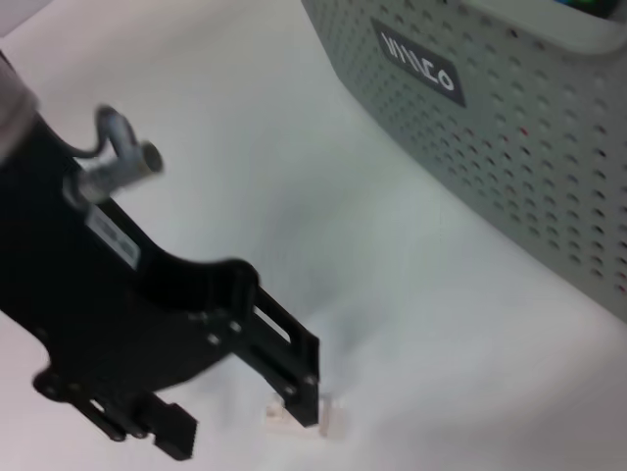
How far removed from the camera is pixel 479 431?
9.93 inches

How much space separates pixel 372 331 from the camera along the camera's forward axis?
0.968 ft

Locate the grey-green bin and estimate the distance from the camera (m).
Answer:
[509,129], 0.206 m

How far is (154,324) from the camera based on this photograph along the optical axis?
0.186m

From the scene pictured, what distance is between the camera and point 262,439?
0.943ft

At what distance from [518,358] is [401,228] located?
9.4cm

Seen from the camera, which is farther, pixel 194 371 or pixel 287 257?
pixel 287 257

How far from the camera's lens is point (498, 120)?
0.210 m

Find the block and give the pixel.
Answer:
(333, 423)

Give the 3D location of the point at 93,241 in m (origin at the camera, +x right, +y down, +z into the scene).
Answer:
(-0.065, 0.001, 0.173)

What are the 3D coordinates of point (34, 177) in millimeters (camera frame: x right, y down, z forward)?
(-77, -17, 162)

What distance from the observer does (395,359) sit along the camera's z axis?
28.3 cm

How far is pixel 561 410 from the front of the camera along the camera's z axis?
244mm

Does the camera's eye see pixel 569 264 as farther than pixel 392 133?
No

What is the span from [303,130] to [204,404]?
18.4cm

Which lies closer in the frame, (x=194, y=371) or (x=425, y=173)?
(x=194, y=371)

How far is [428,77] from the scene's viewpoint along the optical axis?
0.769ft

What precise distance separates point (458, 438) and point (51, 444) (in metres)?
0.226

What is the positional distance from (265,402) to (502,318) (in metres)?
0.122
